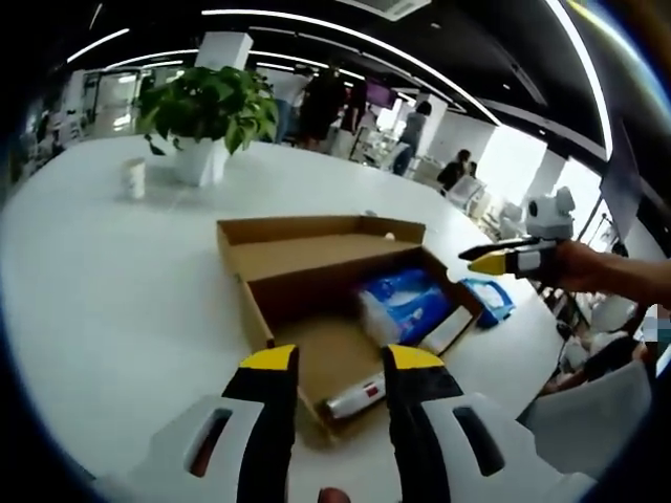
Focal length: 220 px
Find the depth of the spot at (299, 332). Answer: roughly 25.7 centimeters
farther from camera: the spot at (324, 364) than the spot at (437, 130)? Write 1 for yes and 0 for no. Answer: 0
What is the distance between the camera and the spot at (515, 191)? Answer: roughly 384.3 centimeters
